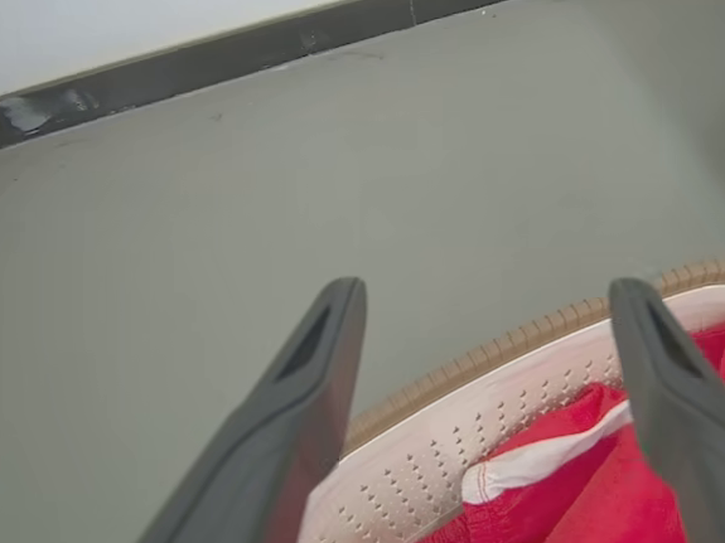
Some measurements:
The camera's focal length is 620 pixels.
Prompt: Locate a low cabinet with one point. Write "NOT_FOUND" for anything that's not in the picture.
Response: NOT_FOUND

Prompt: how far away is the point at (20, 494) from the camera in this shot
Round it.
Response: Approx. 46 centimetres.

Prompt: The point at (109, 392) — depth? Round it.
Response: Approx. 49 centimetres.

